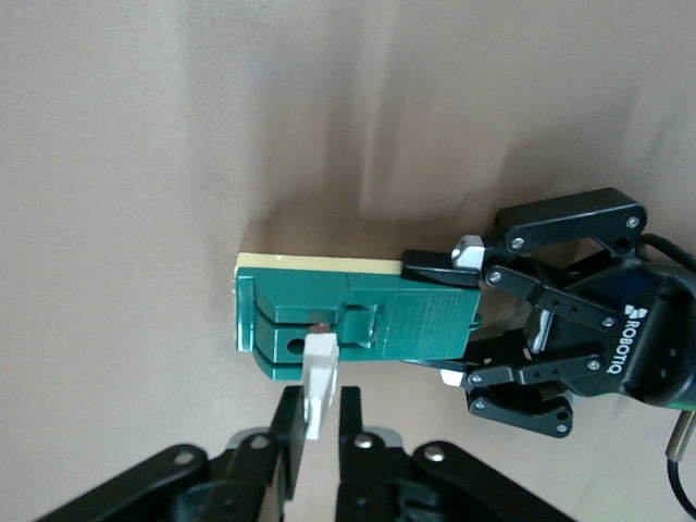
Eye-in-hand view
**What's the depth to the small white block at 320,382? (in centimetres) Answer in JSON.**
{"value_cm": 15.4}

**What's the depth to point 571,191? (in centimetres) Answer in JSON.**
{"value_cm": 21.7}

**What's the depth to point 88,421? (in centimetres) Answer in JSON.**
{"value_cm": 24.7}

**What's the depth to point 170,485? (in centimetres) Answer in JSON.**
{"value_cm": 10.0}

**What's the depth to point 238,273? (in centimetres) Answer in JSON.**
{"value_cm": 19.3}

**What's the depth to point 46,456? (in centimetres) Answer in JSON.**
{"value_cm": 25.6}

